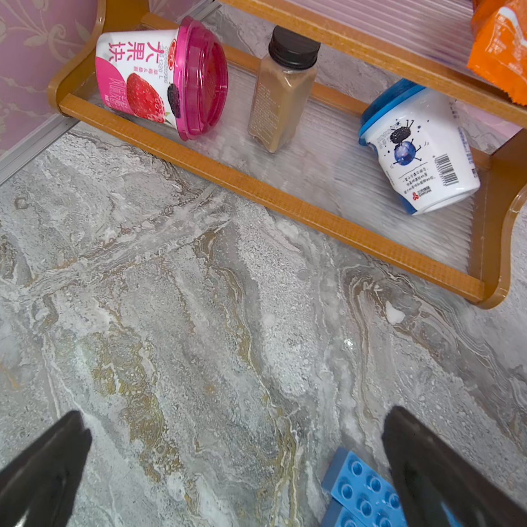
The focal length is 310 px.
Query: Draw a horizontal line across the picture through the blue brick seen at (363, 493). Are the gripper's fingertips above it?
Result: yes
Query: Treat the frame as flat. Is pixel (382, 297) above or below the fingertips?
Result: above
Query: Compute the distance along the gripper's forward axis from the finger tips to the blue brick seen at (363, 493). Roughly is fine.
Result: 6 cm
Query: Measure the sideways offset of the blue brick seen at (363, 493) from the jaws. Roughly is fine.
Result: right 9 cm
